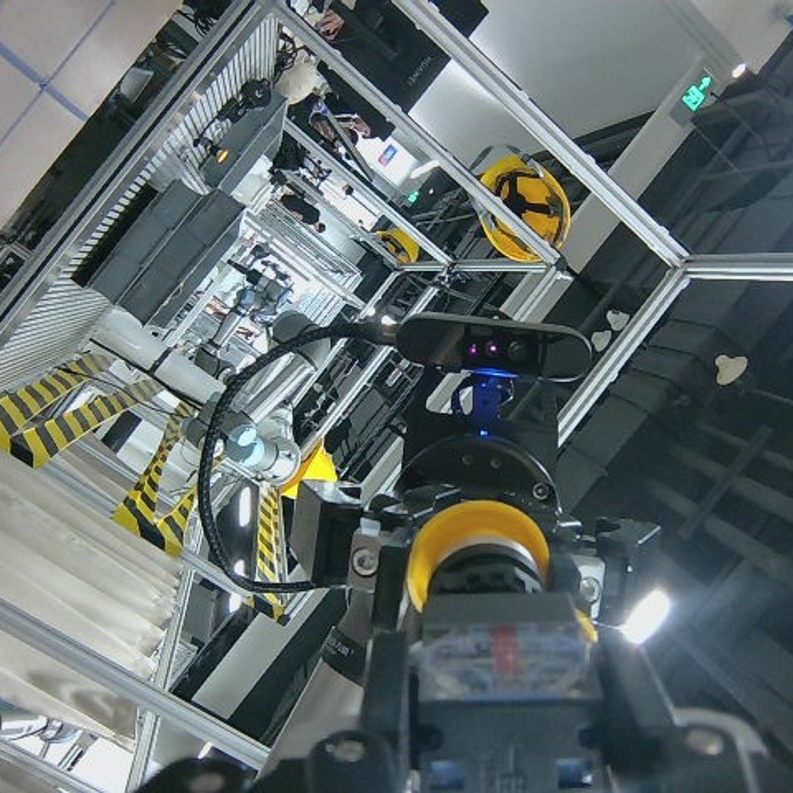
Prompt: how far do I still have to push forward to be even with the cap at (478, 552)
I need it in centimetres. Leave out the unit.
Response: 3.8

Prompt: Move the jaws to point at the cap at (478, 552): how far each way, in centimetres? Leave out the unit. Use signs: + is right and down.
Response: -0.4, -1.4

